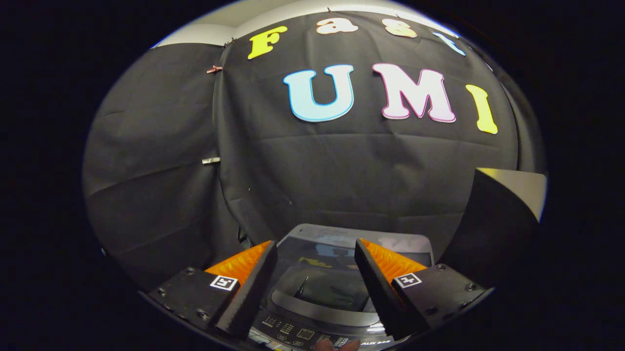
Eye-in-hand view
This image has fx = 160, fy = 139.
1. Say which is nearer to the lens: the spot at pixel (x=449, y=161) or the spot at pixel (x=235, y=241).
Closer: the spot at pixel (x=449, y=161)
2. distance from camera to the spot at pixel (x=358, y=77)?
445 mm, roughly.
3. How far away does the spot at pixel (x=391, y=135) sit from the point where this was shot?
469 mm or so.
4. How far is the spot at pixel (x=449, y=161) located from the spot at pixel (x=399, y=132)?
It comes to 227 mm.
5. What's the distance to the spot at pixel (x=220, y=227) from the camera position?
Roughly 804 mm from the viewpoint.
